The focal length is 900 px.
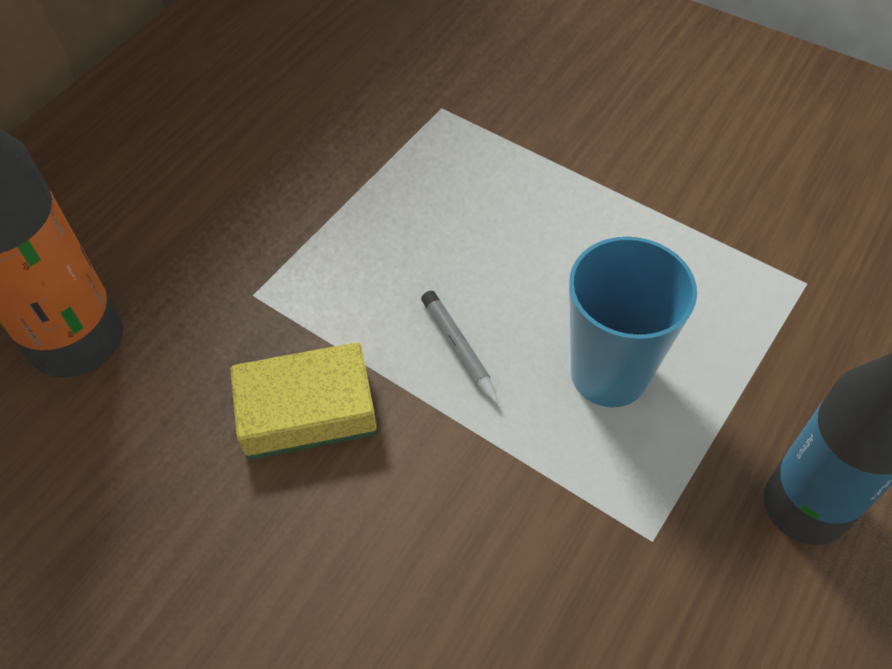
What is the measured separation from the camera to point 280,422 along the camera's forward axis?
0.63 metres

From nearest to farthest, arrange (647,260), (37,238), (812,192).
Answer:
(37,238) → (647,260) → (812,192)

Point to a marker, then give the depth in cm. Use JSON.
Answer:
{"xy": [459, 344], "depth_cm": 69.3}

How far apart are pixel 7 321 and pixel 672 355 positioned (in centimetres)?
49.3

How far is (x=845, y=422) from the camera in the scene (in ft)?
1.66

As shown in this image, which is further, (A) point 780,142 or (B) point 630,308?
(A) point 780,142

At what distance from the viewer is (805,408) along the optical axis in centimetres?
67.3

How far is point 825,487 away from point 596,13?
1.900ft

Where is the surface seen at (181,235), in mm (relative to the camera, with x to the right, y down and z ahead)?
(-229, -85, 774)

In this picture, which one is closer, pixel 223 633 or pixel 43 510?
pixel 223 633

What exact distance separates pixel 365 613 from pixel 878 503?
366 millimetres

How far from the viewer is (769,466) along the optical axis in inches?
25.48

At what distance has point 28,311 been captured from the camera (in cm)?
62.3

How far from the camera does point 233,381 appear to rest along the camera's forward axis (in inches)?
25.73

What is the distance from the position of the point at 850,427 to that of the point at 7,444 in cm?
57.7

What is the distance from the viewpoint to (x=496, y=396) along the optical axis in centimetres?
67.2

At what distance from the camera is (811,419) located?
0.56 m

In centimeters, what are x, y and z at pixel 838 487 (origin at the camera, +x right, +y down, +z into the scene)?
(23.8, 9.3, 54.3)

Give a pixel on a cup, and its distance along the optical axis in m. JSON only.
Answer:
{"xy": [625, 303], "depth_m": 0.667}
